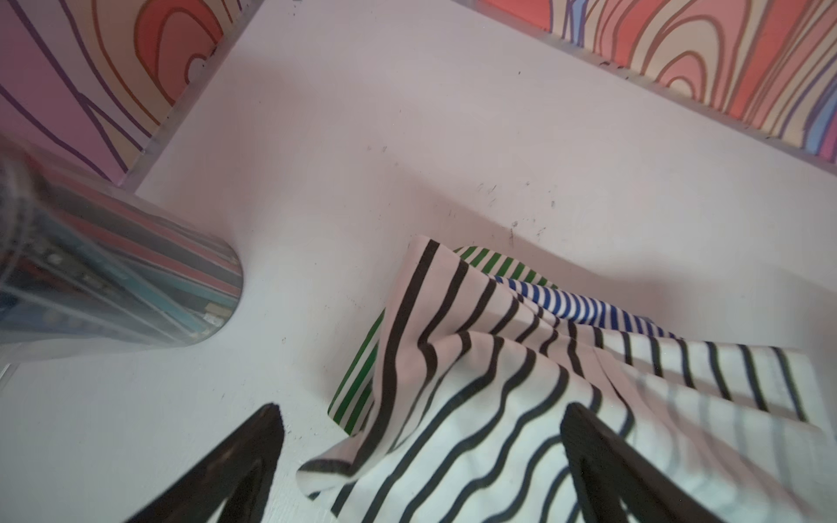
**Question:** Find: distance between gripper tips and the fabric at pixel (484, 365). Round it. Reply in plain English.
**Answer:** roughly 5 centimetres

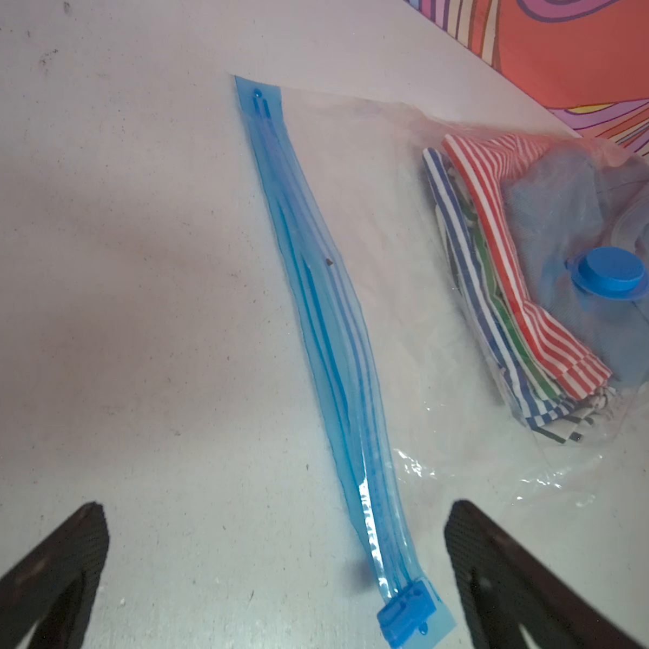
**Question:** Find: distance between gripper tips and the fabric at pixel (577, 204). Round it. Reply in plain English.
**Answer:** roughly 39 centimetres

